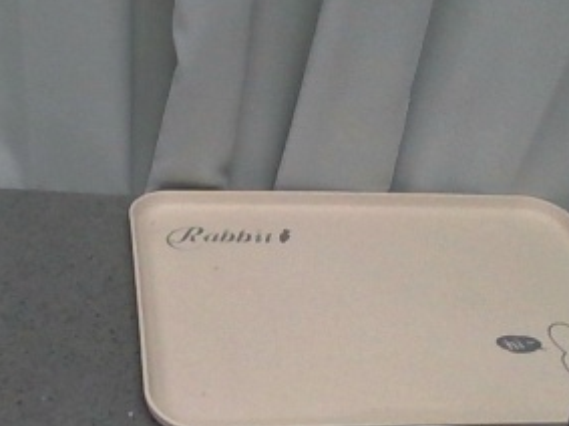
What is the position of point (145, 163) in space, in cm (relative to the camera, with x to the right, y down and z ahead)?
(-11.8, -4.2, 67.4)

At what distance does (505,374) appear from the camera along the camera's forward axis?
556 millimetres

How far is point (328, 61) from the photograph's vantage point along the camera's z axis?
2.059 feet

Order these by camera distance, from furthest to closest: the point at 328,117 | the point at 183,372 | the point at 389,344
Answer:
the point at 328,117, the point at 389,344, the point at 183,372

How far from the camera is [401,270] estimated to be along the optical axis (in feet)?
2.115

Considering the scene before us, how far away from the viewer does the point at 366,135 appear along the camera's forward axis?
679 millimetres

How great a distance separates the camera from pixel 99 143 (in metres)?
0.649

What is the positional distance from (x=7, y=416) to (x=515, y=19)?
0.472 meters

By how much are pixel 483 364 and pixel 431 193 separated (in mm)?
208

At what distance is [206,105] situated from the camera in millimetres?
635

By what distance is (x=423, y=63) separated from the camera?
667 millimetres

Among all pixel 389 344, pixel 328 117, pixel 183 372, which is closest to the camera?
pixel 183 372

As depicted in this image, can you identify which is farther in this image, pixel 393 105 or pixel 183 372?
pixel 393 105

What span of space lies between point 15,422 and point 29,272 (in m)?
0.151

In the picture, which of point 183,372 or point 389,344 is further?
point 389,344

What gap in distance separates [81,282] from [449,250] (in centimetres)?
30.3

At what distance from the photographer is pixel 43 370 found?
480 mm

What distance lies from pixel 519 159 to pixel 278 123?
21.3cm

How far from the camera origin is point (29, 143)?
642mm

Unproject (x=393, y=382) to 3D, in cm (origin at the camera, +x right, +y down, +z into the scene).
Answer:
(6.8, 10.9, 52.7)

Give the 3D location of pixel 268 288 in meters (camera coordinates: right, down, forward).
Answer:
(-0.013, 0.056, 0.593)

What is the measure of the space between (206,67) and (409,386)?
27.7 cm

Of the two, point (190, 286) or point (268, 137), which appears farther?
point (268, 137)
